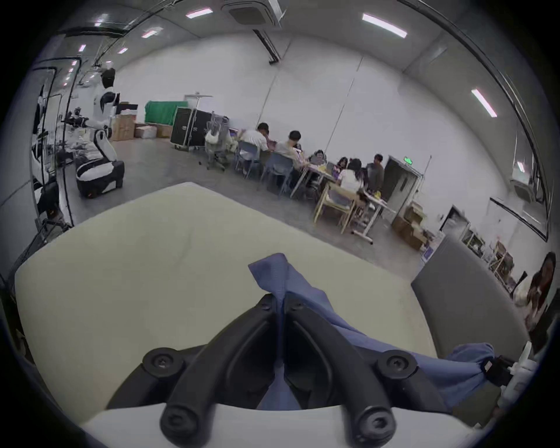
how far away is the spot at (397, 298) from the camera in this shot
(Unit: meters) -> About 0.800 m
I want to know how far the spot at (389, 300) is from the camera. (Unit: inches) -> About 30.1 in
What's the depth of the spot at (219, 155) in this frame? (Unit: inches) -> About 130.9 in
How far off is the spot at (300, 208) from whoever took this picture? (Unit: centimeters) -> About 306.7 cm
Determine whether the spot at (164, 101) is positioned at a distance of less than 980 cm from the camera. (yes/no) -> Yes
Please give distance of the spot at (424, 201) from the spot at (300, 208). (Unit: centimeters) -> About 536.3 cm
